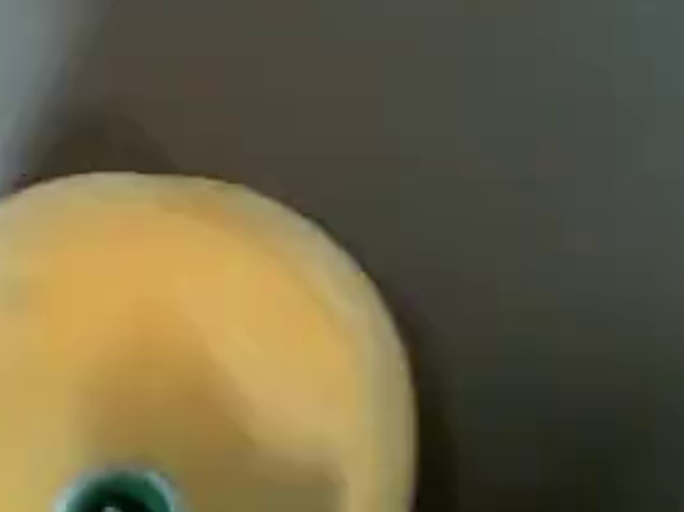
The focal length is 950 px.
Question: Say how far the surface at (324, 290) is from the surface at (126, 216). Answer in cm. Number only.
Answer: 3.6

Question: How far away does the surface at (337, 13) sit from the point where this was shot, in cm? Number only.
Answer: 21.6

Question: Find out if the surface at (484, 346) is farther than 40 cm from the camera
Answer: No.

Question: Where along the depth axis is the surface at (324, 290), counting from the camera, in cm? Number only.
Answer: 16.5

